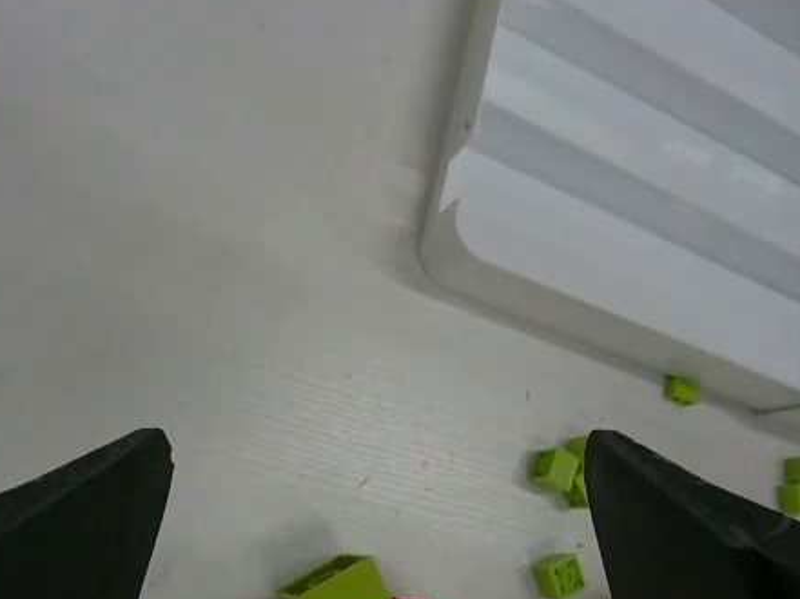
### A person stands opposite the camera, facing it. Is 'reach right from the lime green brick near (343, 592)' the right advice for getting the small green brick near (557, 574)?
no

### From the camera's view, which of left or right makes the statement 'the small green brick near (557, 574) lies to the ___ of the lime green brick near (343, 592)' true?
right

